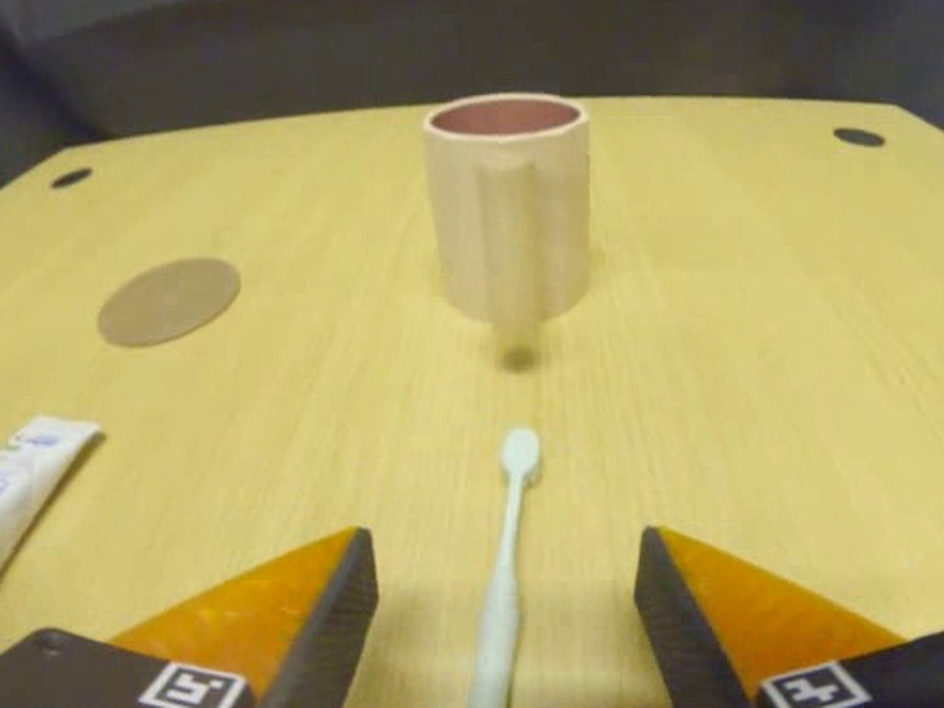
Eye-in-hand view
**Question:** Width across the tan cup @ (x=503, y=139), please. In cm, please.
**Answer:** 6.5 centimeters.

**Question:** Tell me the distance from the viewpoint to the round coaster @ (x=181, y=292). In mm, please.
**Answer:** 311 millimeters.

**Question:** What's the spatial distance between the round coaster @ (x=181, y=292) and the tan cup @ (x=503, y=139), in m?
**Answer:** 0.215 meters.

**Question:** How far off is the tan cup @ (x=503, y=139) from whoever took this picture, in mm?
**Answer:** 219 millimeters.

